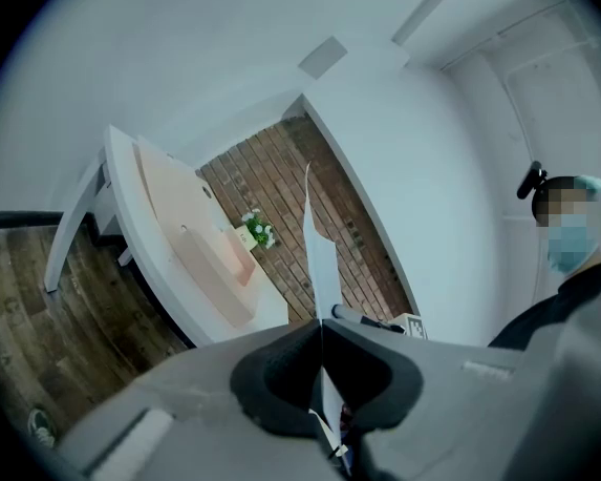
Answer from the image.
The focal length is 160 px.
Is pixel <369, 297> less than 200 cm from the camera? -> Yes
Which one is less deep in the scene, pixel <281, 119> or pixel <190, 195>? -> Pixel <190, 195>
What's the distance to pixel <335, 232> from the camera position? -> 87.2 cm
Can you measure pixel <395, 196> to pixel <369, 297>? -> 64.0 cm
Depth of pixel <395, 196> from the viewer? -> 73.4 cm
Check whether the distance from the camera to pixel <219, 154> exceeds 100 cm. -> No
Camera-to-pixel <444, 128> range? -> 71.4 cm
